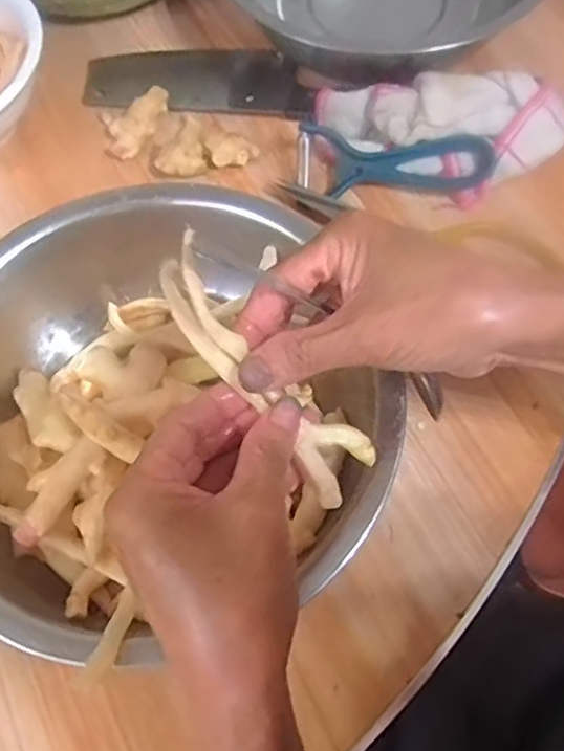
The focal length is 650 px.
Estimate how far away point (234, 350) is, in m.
0.299
